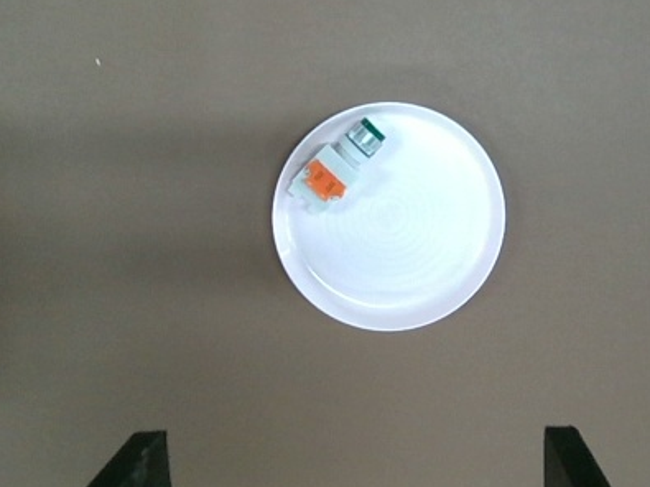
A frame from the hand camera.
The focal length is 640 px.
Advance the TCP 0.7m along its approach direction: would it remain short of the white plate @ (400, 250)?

No.

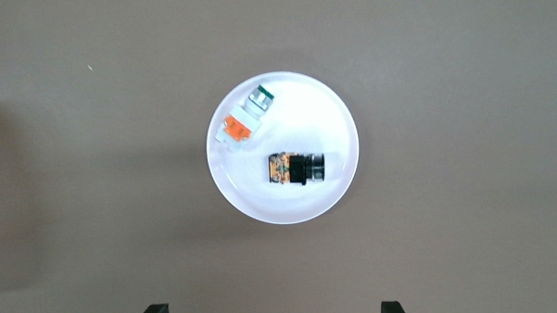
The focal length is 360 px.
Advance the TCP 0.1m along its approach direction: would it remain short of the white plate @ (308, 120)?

Yes.

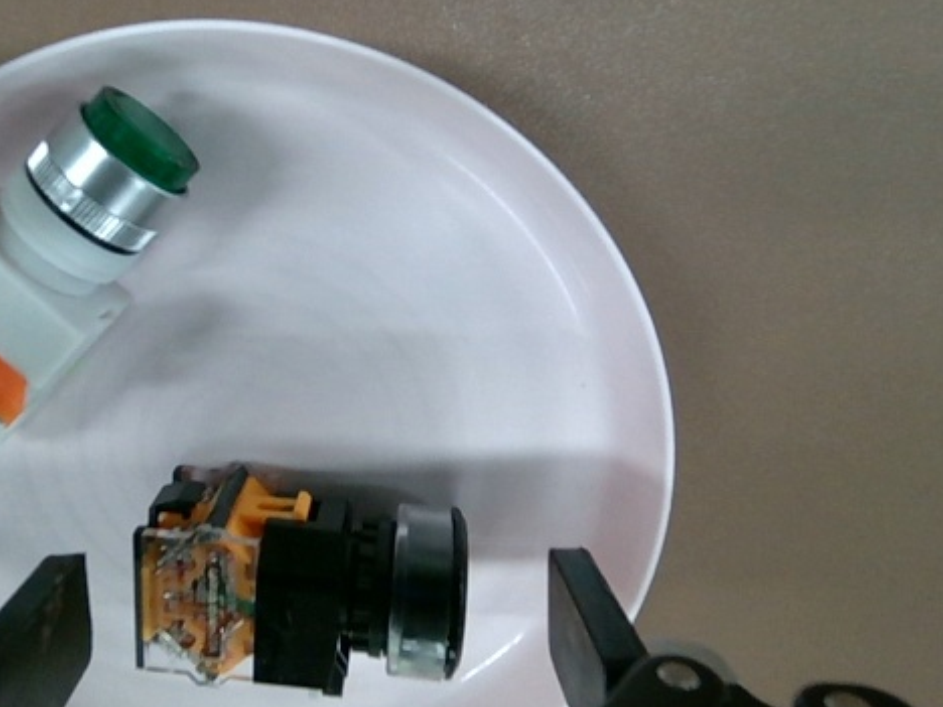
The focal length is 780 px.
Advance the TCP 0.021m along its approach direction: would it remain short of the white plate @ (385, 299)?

No.

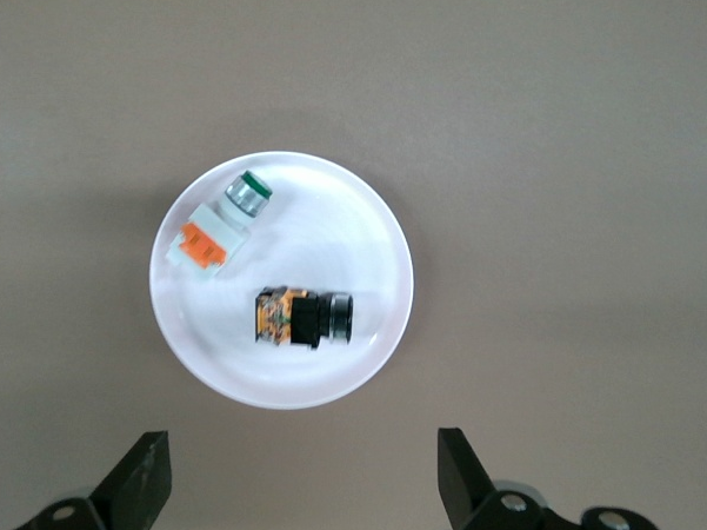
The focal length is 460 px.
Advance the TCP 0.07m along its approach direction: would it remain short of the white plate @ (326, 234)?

Yes.

